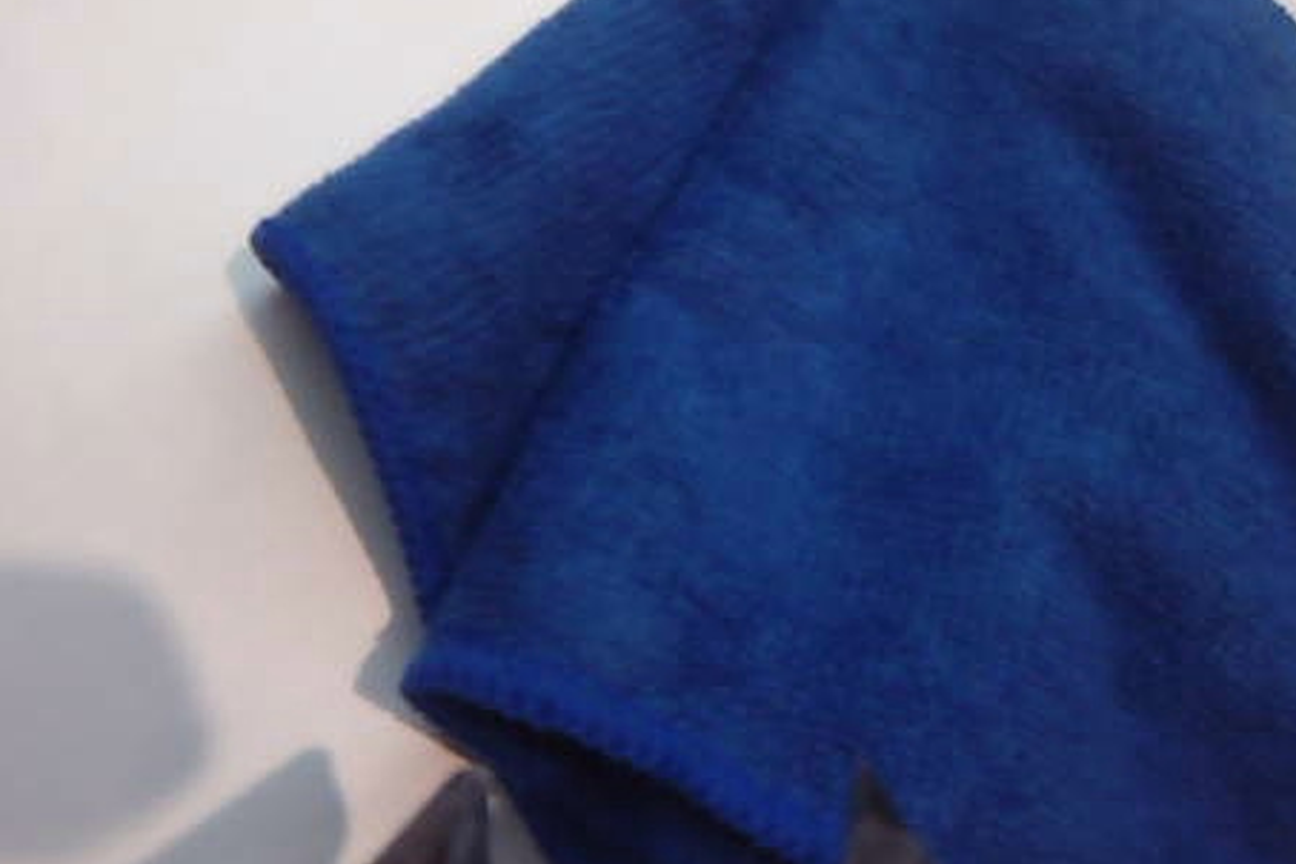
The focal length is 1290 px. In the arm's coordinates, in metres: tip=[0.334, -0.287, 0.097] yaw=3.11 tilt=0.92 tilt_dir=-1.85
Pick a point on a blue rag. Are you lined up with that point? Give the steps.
Blue rag: pixel (874, 356)
Where the gripper would land, going straight down: (555, 815)
Gap right in the picture ≈ 0.034 m
Gap up in the picture ≈ 0.054 m
Picture right, in the arm's axes = (cos(yaw), sin(yaw)) = (cos(3.11), sin(3.11)) = (-1.000, 0.032)
Picture up, in the arm's axes = (-sin(yaw), cos(yaw)) = (-0.032, -1.000)
Move = gap right · picture right + gap up · picture up = 0.034 · (-1.000, 0.032) + 0.054 · (-0.032, -1.000) = (-0.036, -0.053) m
New position = tip + move = (0.334, -0.287) + (-0.036, -0.053) = (0.298, -0.340) m
Distance to move = √((-0.036)² + (-0.053)²) = 0.064 m
Lined up (within 0.02 m)? 0.064 ≥ 0.02, so no
